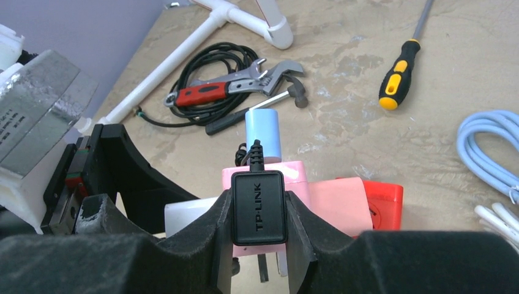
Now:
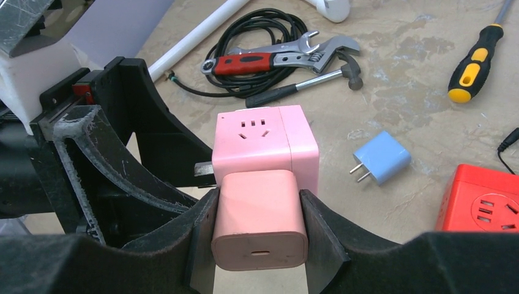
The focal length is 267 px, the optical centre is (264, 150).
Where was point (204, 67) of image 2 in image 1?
[167, 101]
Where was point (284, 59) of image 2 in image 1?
[238, 86]
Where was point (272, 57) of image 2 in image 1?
[227, 86]
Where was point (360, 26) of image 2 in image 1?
[304, 51]
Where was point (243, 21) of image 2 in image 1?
[201, 55]
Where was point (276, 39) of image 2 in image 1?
[232, 69]
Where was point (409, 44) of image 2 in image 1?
[346, 62]
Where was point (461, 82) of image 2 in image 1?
[387, 92]
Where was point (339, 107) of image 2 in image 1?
[289, 125]
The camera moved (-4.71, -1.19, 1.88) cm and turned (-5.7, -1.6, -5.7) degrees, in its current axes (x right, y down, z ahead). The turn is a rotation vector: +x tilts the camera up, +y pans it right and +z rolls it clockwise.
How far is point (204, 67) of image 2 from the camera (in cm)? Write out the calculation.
Match in image 1: (167, 101)
Lens distortion: small
Corrected for the turn = (167, 101) rotated by (5.7, 1.6, 5.7) degrees = (180, 64)
Shift in x = 180 − 204 = -24 px
Pixels from centre = 180 − 264 = -84 px
Depth = (focal length × move right − pixels from centre × move ahead) ÷ shift = (267 × (-4.71) − (-84) × 1.88) ÷ (-24) = (-1257.57 − (-157.92)) ÷ (-24) = -1099.65 ÷ (-24) = 45.8 cm
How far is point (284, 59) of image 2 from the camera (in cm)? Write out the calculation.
Match in image 1: (238, 86)
Lens distortion: small
Corrected for the turn = (238, 86) rotated by (5.7, 1.6, 5.7) degrees = (253, 55)
Shift in x = 253 − 284 = -31 px
Pixels from centre = 253 − 264 = -11 px
Depth = (focal length × move right − pixels from centre × move ahead) ÷ shift = (267 × (-4.71) − (-11) × 1.88) ÷ (-31) = (-1257.57 − (-20.68)) ÷ (-31) = -1236.89 ÷ (-31) = 39.9 cm
